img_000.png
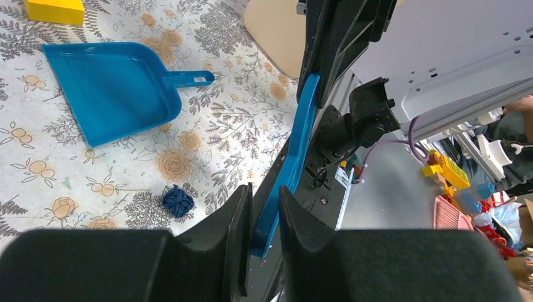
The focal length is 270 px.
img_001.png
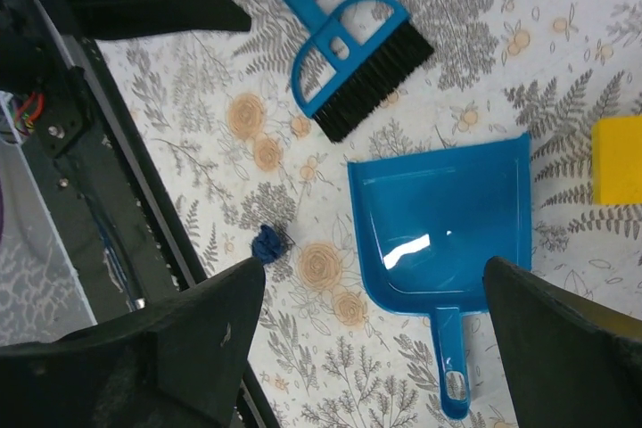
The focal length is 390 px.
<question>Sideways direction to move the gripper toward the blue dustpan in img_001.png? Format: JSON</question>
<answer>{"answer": "right"}</answer>
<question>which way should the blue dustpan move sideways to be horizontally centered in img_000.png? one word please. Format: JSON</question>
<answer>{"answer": "right"}</answer>
